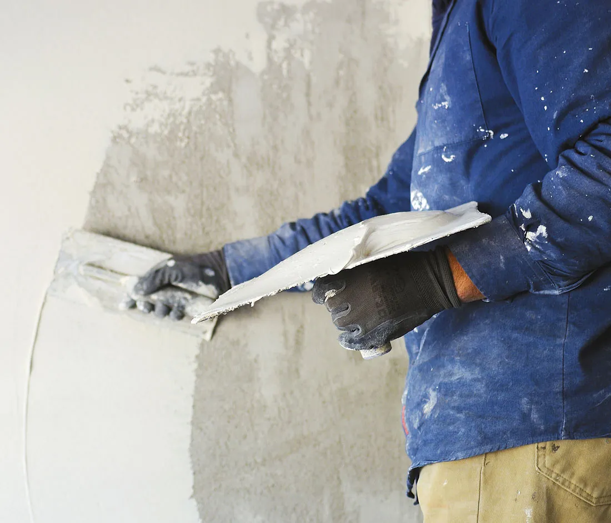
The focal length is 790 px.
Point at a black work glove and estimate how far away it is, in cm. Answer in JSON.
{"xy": [386, 297], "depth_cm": 97.6}
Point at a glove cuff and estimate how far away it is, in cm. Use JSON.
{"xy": [446, 275], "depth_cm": 98.2}
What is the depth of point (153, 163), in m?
1.431
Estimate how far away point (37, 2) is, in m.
1.387
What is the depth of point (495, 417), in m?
0.987
